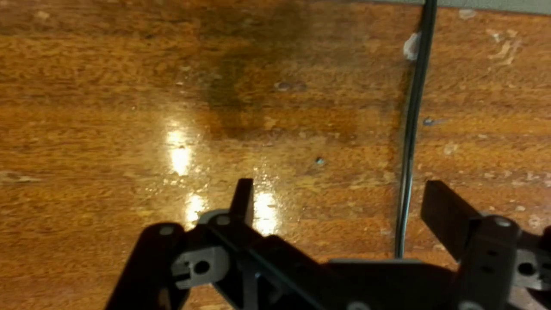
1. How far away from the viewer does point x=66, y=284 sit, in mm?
Its depth is about 209mm.
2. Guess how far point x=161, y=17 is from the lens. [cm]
Close to 16.4cm.
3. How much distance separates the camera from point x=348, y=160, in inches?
Around 8.1in.
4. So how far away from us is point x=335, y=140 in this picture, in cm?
The camera is 20.0cm from point x=335, y=140.
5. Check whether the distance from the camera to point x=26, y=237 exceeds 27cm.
No
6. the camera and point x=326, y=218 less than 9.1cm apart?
No
